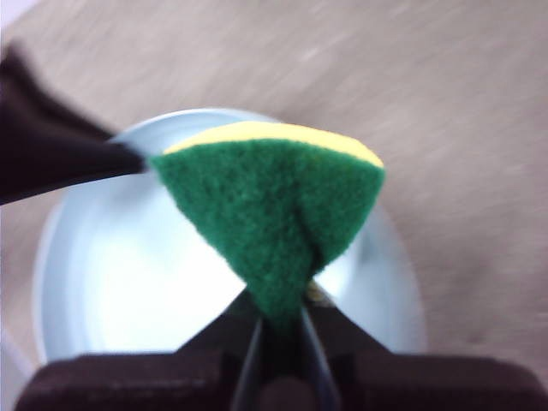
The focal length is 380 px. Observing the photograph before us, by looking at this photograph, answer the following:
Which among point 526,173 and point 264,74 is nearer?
point 526,173

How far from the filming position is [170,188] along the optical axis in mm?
98

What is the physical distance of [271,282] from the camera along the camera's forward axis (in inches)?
3.87

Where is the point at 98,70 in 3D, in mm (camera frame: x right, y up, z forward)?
(-239, 175, 507)

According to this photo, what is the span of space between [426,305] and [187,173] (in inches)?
10.41

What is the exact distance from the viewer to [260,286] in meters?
0.099

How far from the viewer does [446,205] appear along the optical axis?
13.37 inches

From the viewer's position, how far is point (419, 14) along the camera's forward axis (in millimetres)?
450

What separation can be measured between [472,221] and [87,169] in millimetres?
294

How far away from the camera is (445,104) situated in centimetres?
38.7

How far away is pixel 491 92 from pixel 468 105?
0.028 metres

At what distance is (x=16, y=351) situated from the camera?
330 mm

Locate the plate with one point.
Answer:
(128, 282)

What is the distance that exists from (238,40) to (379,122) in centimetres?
21.7

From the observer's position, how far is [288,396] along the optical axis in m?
0.071

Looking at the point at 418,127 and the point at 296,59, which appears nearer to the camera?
the point at 418,127

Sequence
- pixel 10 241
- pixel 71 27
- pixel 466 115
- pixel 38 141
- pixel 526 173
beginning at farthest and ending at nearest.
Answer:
pixel 71 27, pixel 10 241, pixel 466 115, pixel 526 173, pixel 38 141

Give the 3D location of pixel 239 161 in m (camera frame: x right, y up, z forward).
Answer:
(-0.010, 0.010, 0.092)

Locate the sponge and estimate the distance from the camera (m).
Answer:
[275,201], 0.094 m
